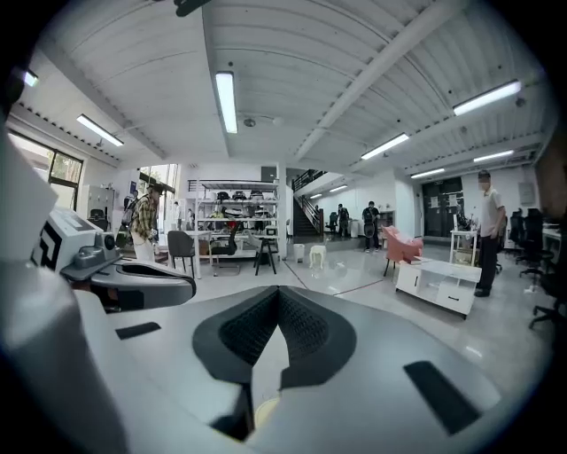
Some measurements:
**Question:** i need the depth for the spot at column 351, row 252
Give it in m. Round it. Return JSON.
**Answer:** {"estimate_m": 3.83}

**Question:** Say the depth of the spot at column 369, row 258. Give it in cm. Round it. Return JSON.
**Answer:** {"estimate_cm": 304}

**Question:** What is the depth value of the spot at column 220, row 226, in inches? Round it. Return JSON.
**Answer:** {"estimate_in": 127}

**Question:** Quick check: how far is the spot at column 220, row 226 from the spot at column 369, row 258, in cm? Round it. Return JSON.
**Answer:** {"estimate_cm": 395}

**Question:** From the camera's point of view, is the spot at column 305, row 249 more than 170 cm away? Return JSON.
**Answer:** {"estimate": true}

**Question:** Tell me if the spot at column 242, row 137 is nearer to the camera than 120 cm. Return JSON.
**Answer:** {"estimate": false}

